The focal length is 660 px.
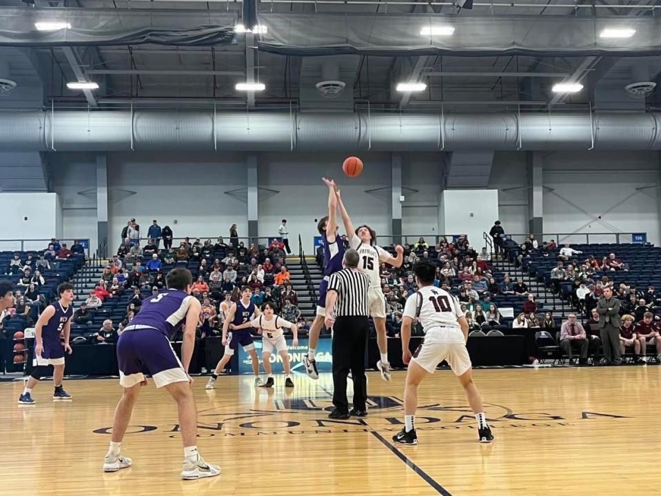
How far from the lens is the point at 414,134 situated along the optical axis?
27733mm

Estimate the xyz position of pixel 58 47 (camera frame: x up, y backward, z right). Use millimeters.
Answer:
(6371, -21067, -8626)

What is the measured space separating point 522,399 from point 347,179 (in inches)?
844

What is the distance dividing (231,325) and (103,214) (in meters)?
18.5

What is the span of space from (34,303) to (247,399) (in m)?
12.1

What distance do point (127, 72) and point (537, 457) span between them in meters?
21.7

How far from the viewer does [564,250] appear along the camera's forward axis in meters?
27.6

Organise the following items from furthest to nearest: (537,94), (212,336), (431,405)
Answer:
(537,94)
(212,336)
(431,405)

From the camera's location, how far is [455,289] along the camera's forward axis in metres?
23.5

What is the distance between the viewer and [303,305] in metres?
23.7

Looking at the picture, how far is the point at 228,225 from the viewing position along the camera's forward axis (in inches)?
1210

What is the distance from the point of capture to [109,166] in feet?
99.8

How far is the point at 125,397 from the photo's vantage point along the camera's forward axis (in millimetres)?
5864

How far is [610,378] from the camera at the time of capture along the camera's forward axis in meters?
14.0

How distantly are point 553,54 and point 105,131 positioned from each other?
17.2 metres

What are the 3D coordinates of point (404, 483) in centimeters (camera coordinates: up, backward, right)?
(-183, -515, 57)

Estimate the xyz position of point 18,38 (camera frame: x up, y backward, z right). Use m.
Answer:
(6.41, -20.35, -9.56)

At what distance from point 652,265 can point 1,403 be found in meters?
24.3

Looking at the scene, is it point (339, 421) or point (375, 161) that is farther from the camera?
point (375, 161)

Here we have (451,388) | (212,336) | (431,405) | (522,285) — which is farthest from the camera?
(522,285)

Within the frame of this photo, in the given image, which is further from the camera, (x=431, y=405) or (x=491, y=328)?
(x=491, y=328)

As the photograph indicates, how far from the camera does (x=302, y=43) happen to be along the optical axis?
2064 cm

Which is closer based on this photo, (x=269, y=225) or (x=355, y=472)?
(x=355, y=472)
